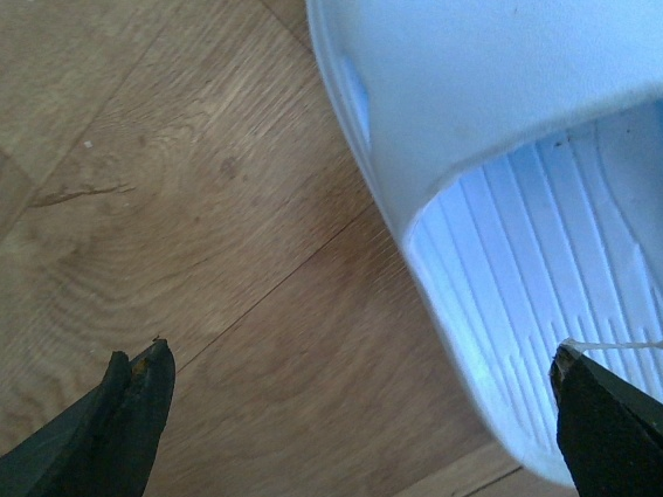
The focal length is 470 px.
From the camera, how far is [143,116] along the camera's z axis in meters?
0.192

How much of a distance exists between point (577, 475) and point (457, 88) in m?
0.085

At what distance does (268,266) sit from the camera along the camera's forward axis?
198 millimetres

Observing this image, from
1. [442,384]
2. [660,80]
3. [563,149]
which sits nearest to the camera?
[660,80]

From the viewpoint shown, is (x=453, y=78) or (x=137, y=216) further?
(x=137, y=216)

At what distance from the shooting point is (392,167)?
0.415ft

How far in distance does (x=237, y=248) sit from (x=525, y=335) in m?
0.118

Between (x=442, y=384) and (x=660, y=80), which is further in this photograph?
(x=442, y=384)

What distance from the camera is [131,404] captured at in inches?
3.05

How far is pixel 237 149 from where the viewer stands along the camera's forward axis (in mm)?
188

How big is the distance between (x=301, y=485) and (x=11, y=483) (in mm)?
183

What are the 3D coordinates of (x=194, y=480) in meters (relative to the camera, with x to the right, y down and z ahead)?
(-0.070, 0.118, 0.232)

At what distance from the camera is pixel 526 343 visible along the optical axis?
171mm

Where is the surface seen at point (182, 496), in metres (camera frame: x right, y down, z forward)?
(-0.077, 0.129, 0.235)

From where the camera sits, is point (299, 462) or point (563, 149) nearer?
point (563, 149)

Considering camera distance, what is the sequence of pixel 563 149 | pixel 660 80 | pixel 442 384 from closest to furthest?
pixel 660 80 → pixel 563 149 → pixel 442 384

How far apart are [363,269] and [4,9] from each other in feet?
0.614

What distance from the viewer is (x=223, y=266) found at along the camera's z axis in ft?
0.662

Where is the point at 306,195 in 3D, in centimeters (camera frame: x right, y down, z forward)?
(-1.0, -2.1, 18.7)

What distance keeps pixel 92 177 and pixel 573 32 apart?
0.618ft

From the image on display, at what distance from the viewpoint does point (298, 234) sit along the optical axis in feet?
0.629

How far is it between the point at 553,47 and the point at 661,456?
0.078 meters

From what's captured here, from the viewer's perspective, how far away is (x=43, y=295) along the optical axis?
224 millimetres
